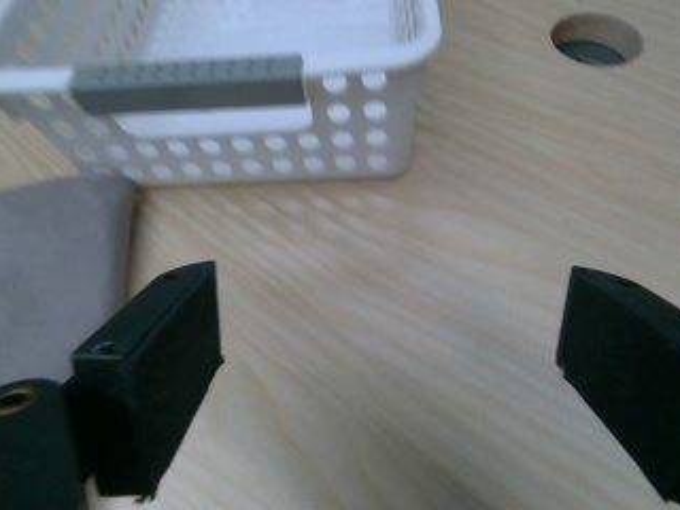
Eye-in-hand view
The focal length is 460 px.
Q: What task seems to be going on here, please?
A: The task isn't clear, but the gripper is over a wooden surface near a basket and a flat grey item, perhaps about to pick something up.
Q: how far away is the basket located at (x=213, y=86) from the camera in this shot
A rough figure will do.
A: 15 cm.
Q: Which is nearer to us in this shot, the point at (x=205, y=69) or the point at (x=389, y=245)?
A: The point at (x=205, y=69).
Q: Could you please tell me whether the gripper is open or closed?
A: It is open.
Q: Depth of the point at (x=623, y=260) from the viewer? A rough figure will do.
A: 19 cm.
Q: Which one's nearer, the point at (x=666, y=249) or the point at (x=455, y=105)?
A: The point at (x=666, y=249).
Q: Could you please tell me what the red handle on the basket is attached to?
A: The handle is grey, not red; it's on the basket's rim.
